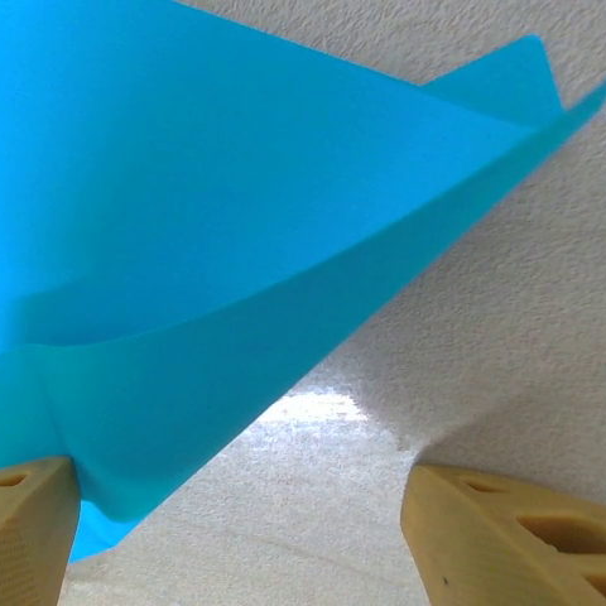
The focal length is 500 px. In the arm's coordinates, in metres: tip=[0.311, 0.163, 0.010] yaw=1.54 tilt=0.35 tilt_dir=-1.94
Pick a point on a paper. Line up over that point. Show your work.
Paper: pixel (206, 192)
Going straight down, the gripper lands at: (259, 457)
Offset right in the picture ≈ -0.009 m
Offset up in the picture ≈ 0.053 m
Picture right, in the arm's axes = (cos(yaw), sin(yaw)) = (cos(1.54), sin(1.54)) = (0.031, 1.000)
Picture up, in the arm's axes = (-sin(yaw), cos(yaw)) = (-1.000, 0.031)
Move = offset right × picture right + offset up × picture up = -0.009 × (0.031, 1.000) + 0.053 × (-1.000, 0.031) = (-0.053, -0.007) m
New position = tip + move = (0.311, 0.163) + (-0.053, -0.007) = (0.258, 0.156) m
Length of the move = √((-0.053)² + (-0.007)²) = 0.053 m
Lined up already (within 0.02 m)? 0.053 ≥ 0.02, so no
